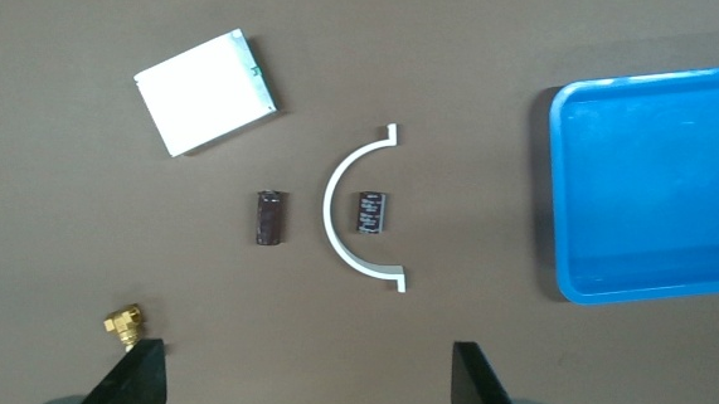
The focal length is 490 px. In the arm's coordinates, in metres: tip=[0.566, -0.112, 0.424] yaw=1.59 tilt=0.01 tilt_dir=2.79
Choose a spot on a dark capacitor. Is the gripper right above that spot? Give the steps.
Dark capacitor: pixel (369, 212)
Spot straight below the gripper: (329, 211)
Error right in the picture ≈ 0.047 m
Error up in the picture ≈ -0.001 m
Picture right, in the arm's axes = (cos(yaw), sin(yaw)) = (cos(1.59), sin(1.59)) = (-0.019, 1.000)
Picture up, in the arm's axes = (-sin(yaw), cos(yaw)) = (-1.000, -0.019)
Move = error right × picture right + error up × picture up = 0.047 × (-0.019, 1.000) + (-0.001) × (-1.000, -0.019) = (0.000, 0.047) m
Goal = tip + move = (0.566, -0.112) + (0.000, 0.047) = (0.566, -0.065) m
Distance to move = √(0.000² + 0.047²) = 0.047 m
Lined up (within 0.02 m)? 0.047 ≥ 0.02, so no
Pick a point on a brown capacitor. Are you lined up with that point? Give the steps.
Brown capacitor: pixel (266, 217)
Spot straight below the gripper: (329, 211)
Error right in the picture ≈ -0.073 m
Error up in the picture ≈ -0.006 m
Picture right, in the arm's axes = (cos(yaw), sin(yaw)) = (cos(1.59), sin(1.59)) = (-0.019, 1.000)
Picture up, in the arm's axes = (-sin(yaw), cos(yaw)) = (-1.000, -0.019)
Move = error right × picture right + error up × picture up = -0.073 × (-0.019, 1.000) + (-0.006) × (-1.000, -0.019) = (0.007, -0.073) m
Goal = tip + move = (0.566, -0.112) + (0.007, -0.073) = (0.573, -0.185) m
Distance to move = √(0.007² + (-0.073)²) = 0.073 m
Lined up (within 0.02 m)? 0.073 ≥ 0.02, so no
